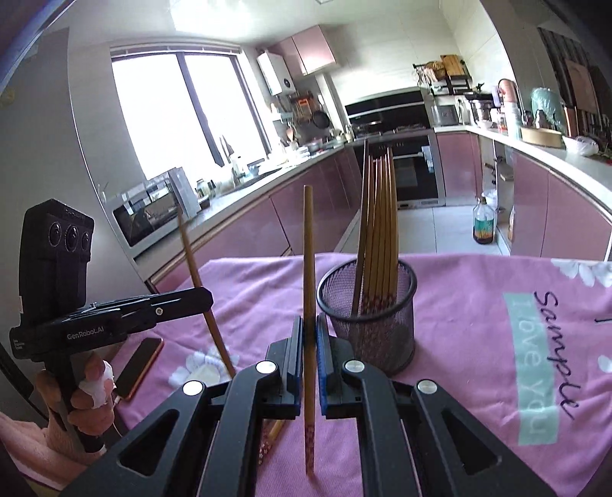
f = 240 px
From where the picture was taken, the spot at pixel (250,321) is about 0.362 m away.
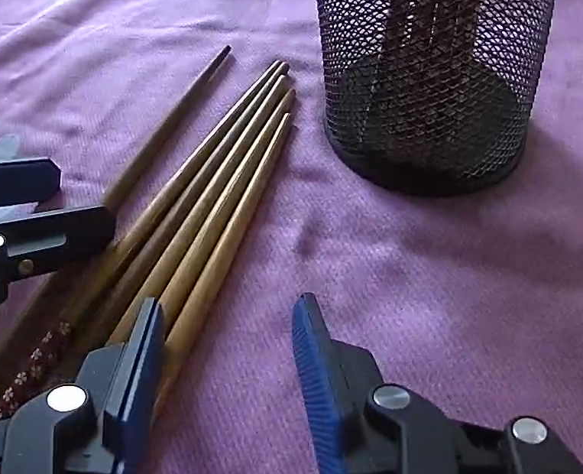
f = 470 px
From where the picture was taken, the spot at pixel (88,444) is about 0.070 m away.
